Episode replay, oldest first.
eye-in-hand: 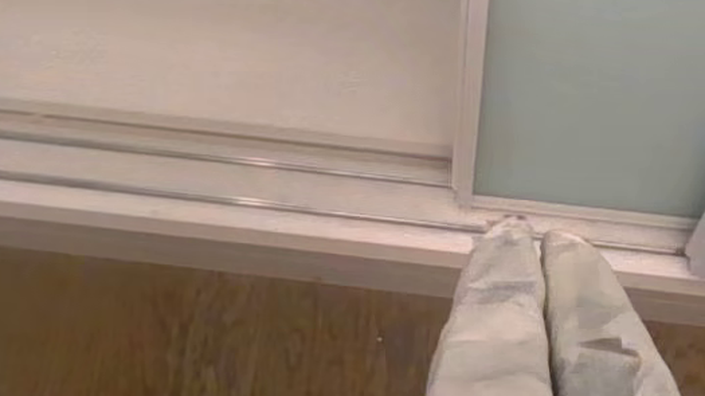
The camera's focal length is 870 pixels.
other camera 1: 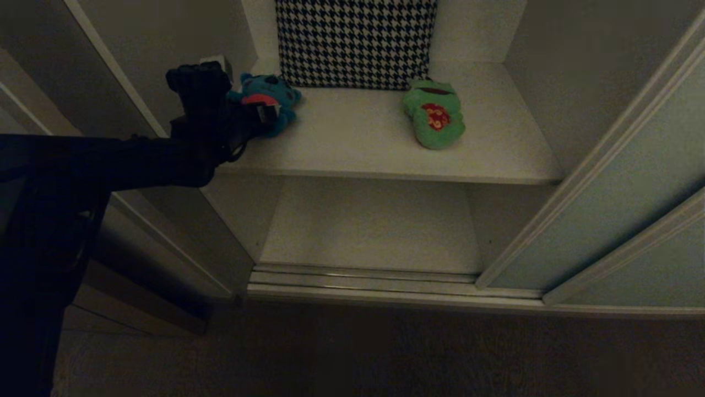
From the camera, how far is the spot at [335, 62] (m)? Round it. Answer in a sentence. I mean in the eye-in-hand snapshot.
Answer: The distance from the camera to the spot at [335, 62] comes out to 0.81 meters.
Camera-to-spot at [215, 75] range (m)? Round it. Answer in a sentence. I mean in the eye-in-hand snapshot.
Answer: The range from the camera to the spot at [215, 75] is 0.81 meters.
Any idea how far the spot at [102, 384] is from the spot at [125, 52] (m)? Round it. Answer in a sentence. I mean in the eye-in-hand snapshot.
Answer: The distance of the spot at [102, 384] from the spot at [125, 52] is about 0.30 meters.
